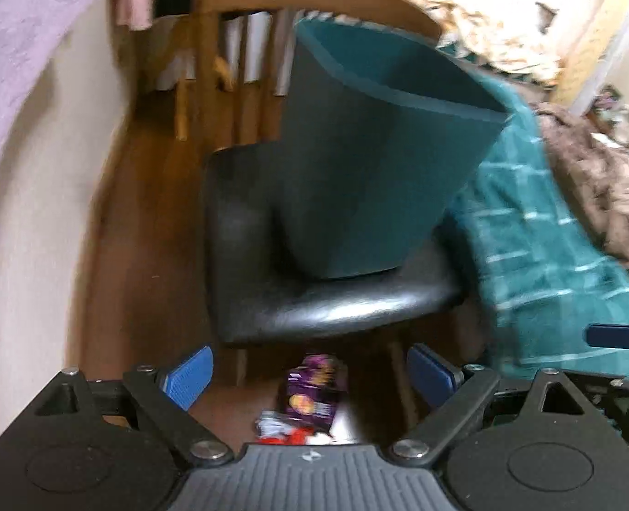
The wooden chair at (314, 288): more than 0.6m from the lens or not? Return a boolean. false
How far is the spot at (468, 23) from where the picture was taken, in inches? 50.7in
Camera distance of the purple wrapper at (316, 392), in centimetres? 76.9cm
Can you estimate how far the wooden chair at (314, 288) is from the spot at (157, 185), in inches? 32.7in
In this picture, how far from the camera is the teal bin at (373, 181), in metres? 0.307m
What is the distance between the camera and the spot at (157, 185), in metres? 1.043m
